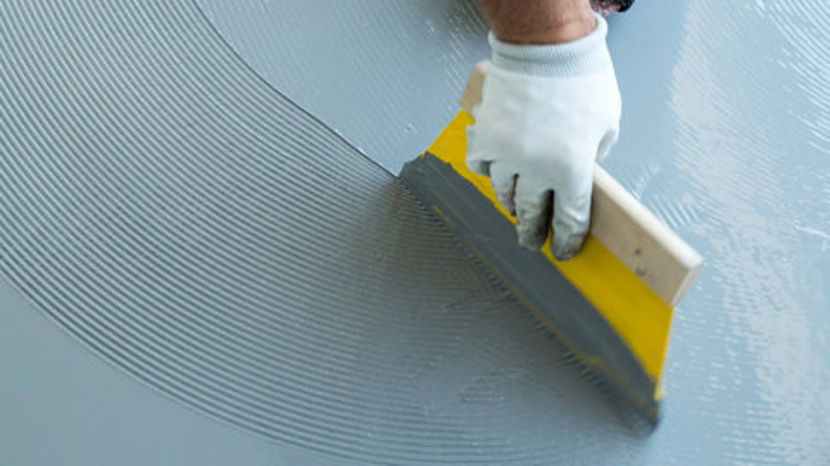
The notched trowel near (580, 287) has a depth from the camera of 117.5 centimeters.
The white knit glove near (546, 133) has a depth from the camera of 107.8 centimeters.
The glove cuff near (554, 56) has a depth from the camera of 107.0 centimeters.
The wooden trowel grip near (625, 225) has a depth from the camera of 107.3 centimeters.
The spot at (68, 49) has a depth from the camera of 136.7 centimeters.
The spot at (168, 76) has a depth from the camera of 135.9 centimeters.
